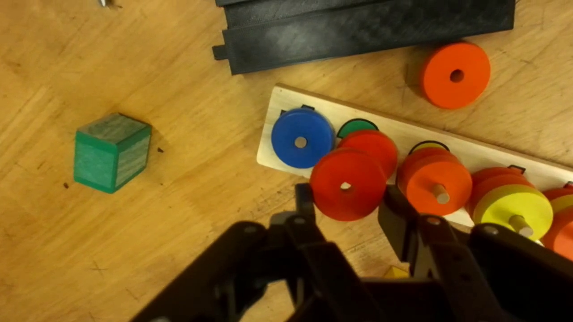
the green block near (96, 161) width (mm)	45
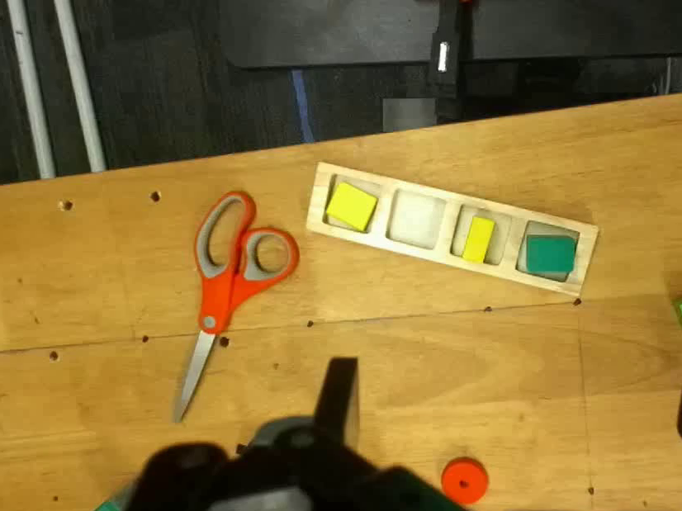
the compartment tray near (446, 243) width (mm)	54
